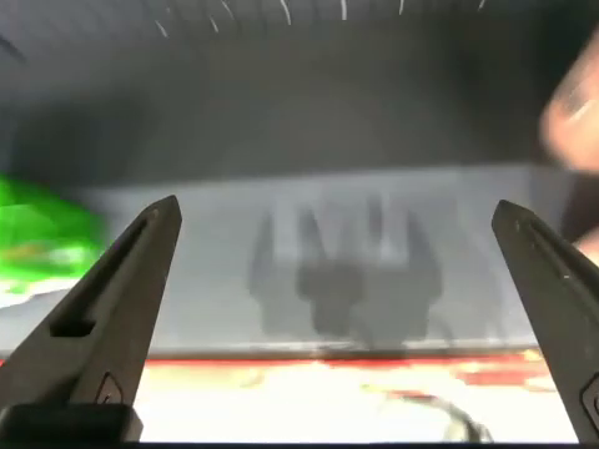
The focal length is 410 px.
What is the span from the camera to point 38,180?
37.0cm

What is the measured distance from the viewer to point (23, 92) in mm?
410

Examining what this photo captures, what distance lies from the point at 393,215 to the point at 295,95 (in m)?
0.139

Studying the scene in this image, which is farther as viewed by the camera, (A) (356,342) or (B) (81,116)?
(B) (81,116)

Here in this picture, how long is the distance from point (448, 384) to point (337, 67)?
270mm

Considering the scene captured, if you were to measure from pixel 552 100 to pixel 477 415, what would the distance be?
0.823ft

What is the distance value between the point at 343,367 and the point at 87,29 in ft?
1.187

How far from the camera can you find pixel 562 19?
34.0 cm

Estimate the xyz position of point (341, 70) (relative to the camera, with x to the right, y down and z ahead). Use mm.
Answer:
(37, -135, 360)

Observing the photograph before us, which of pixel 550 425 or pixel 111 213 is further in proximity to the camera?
pixel 111 213

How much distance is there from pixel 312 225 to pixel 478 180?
132mm

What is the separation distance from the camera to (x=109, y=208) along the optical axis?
0.347m

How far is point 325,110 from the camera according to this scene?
0.350 meters

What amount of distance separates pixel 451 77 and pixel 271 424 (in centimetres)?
30.6

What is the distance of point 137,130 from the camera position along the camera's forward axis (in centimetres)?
37.0

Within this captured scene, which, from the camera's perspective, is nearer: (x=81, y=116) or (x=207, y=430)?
(x=207, y=430)

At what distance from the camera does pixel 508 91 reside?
0.333m

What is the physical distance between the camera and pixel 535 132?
319 mm

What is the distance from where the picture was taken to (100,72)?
1.306 ft

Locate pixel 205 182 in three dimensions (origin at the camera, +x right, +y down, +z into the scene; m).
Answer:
(-0.077, -0.034, 0.343)

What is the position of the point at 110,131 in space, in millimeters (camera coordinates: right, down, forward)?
(-170, -84, 375)
